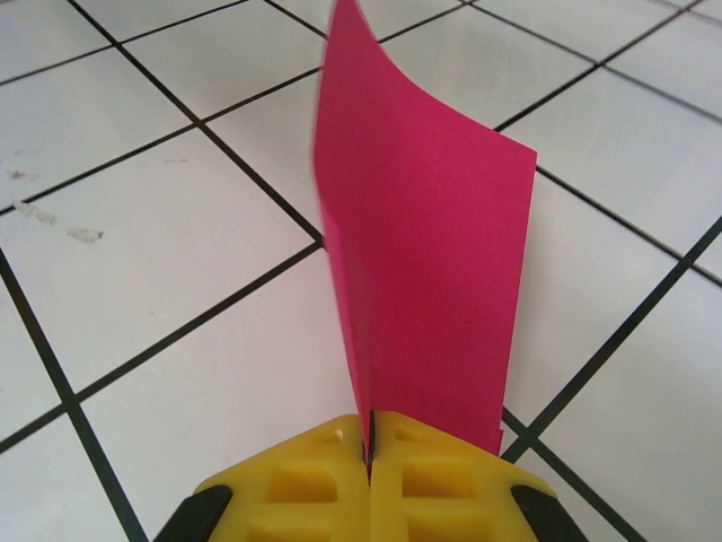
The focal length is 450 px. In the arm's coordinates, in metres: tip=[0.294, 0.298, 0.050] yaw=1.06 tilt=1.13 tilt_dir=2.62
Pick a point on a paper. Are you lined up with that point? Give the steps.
Paper: pixel (434, 271)
Where the gripper would land if lowered vertically: (366, 487)
Offset right in the image ≈ 0.023 m
Offset up in the image ≈ 0.062 m
Image right, in the arm's axes = (cos(yaw), sin(yaw)) = (cos(1.06), sin(1.06)) = (0.489, 0.872)
Image up, in the arm's axes = (-sin(yaw), cos(yaw)) = (-0.872, 0.489)
Move = offset right × image right + offset up × image up = 0.023 × (0.489, 0.872) + 0.062 × (-0.872, 0.489) = (-0.043, 0.050) m
Goal = tip + move = (0.294, 0.298) + (-0.043, 0.050) = (0.251, 0.348) m
Length of the move = √((-0.043)² + 0.050²) = 0.066 m
Lined up (within 0.02 m)? 0.066 ≥ 0.02, so no
